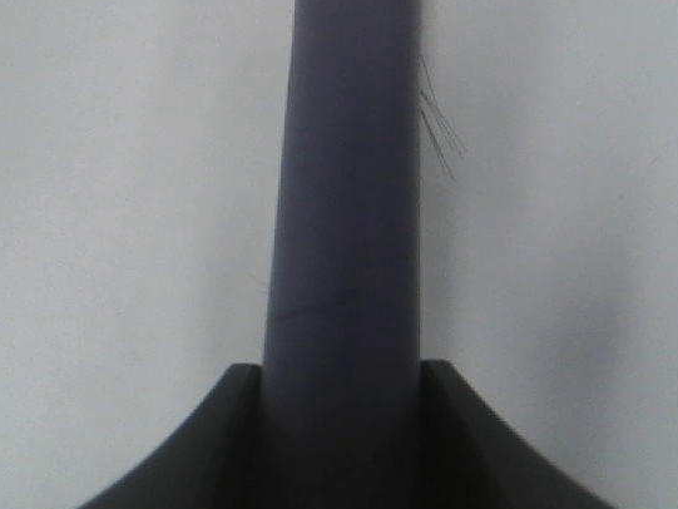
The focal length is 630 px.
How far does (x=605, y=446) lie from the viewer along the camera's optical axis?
0.901 feet

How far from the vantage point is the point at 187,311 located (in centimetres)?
24.3

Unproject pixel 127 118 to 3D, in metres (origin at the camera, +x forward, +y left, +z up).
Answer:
(0.236, 0.080, 0.051)

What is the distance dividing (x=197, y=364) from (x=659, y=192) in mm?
208

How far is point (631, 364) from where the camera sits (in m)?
0.275

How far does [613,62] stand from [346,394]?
23.0cm

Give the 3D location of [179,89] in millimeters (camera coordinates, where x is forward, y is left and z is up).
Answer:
(239, 61, 63)

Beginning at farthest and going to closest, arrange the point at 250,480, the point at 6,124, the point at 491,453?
the point at 6,124 → the point at 250,480 → the point at 491,453

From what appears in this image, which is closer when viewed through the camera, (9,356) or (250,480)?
(250,480)

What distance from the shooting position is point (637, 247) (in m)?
0.273

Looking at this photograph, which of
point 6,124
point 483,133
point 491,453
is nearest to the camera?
point 491,453

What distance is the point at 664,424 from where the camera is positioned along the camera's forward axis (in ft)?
0.915

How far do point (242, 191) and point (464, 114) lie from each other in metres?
0.096

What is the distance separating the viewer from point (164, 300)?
241mm

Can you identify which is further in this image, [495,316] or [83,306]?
[495,316]

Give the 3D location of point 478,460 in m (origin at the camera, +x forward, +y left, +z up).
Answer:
(0.084, -0.018, -0.027)

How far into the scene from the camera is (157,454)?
0.085 meters

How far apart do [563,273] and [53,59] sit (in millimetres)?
219

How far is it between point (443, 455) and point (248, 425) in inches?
1.24

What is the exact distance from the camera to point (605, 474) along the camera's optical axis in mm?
275

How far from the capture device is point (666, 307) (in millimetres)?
277

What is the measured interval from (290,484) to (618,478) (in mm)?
230

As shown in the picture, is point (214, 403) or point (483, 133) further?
point (483, 133)
